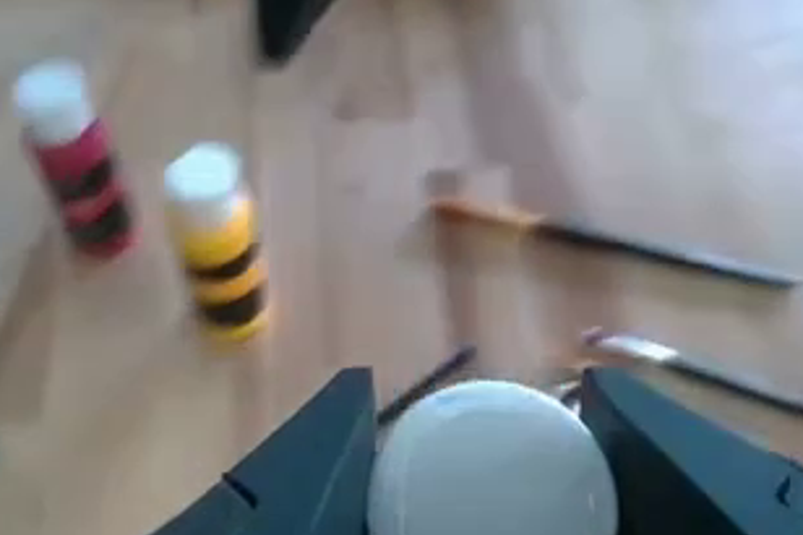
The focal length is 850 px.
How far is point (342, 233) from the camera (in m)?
0.430
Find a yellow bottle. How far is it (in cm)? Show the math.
Location: (212, 204)
Edge pixels: (178, 250), (255, 235)
Size in the image = √((255 − 178)² + (250 − 235)²) = 78 px
Actual size ≈ 3.1 cm
Depth = focal length × actual size ÷ size in the image = 850 × 3.1 ÷ 78 = 33.8 cm
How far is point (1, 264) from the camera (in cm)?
41.0
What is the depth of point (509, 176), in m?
0.457
